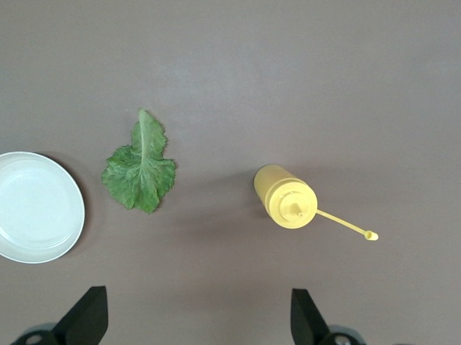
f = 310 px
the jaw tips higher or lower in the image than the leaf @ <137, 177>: lower
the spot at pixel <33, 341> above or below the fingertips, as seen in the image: below
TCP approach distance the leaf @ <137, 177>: 15 inches
